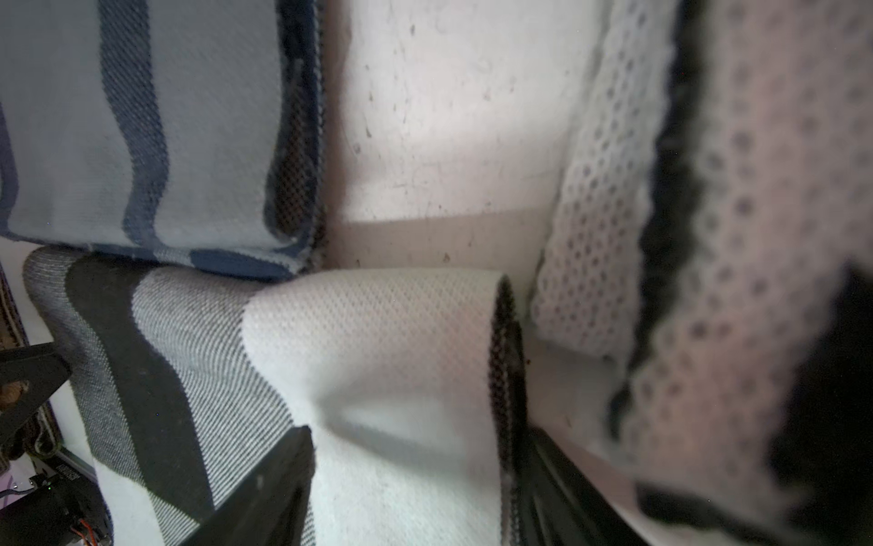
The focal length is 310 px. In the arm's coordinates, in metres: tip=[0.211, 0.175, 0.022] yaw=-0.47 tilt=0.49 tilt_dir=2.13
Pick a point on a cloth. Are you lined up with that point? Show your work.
Cloth: at (162, 103)
Going straight down, the gripper lands at: (424, 447)
Offset right in the picture ≈ -0.092 m
Offset up in the picture ≈ 0.099 m
Picture right, in the arm's axes = (cos(yaw), sin(yaw)) = (cos(-0.47), sin(-0.47)) = (0.892, -0.453)
Picture up, in the arm's axes = (-sin(yaw), cos(yaw)) = (0.453, 0.892)
Move = offset right × picture right + offset up × picture up = -0.092 × (0.892, -0.453) + 0.099 × (0.453, 0.892) = (-0.037, 0.130) m
Target = tip + move = (0.211, 0.175) + (-0.037, 0.130) = (0.174, 0.305) m
Length of the move = √((-0.037)² + 0.130²) = 0.135 m
Lined up (within 0.02 m)? 0.135 ≥ 0.02, so no
